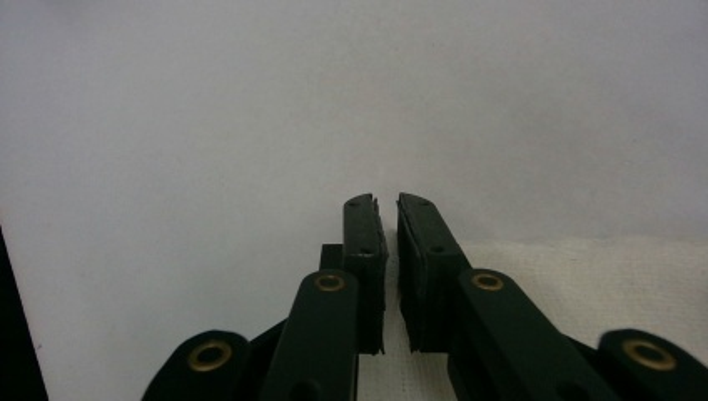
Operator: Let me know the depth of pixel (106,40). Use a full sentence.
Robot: The range from the camera to pixel (106,40) is 17.2 cm.
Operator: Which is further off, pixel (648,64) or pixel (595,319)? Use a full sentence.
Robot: From the camera's viewpoint, the farther of pixel (648,64) and pixel (595,319) is pixel (648,64).
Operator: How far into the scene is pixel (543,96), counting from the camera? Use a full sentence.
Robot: The camera is separated from pixel (543,96) by 14.1 cm.
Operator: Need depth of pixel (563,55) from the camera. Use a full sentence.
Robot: The distance between the lens and pixel (563,55) is 14.8 cm.
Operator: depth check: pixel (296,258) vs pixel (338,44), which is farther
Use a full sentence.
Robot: Ranking pixel (296,258) and pixel (338,44) by depth, the farther comes out as pixel (338,44).
